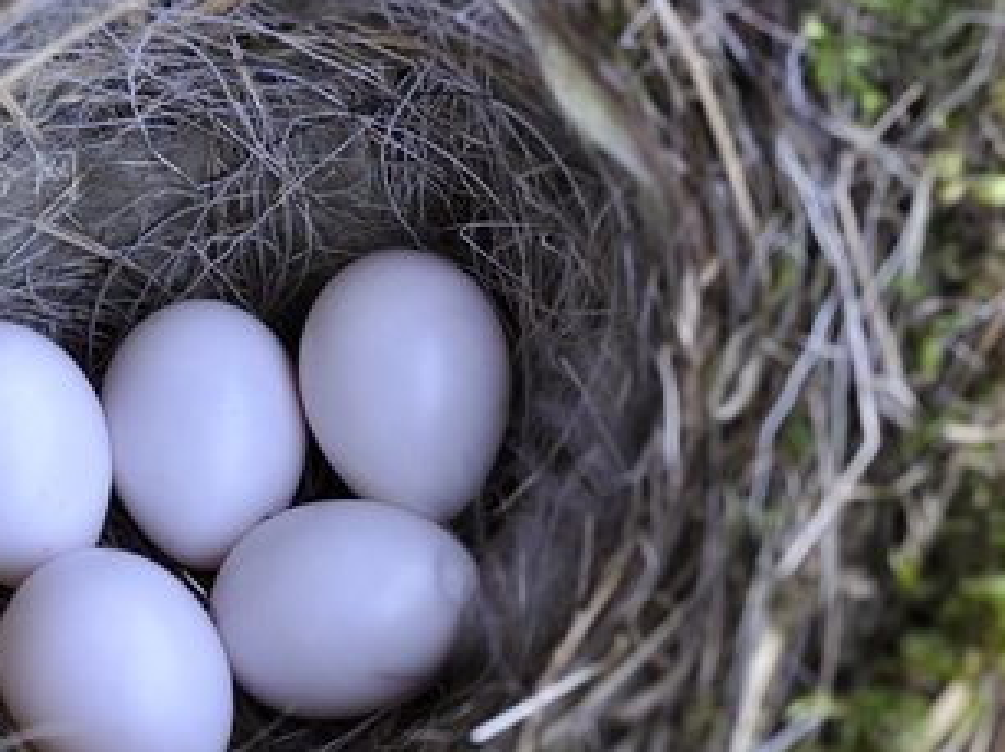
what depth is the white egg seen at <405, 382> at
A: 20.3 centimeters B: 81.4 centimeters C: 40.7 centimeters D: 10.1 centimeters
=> A: 20.3 centimeters
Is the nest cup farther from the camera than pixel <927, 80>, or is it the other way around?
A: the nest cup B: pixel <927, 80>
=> A: the nest cup
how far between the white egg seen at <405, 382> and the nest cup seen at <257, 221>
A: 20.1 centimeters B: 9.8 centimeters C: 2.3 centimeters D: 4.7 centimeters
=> C: 2.3 centimeters
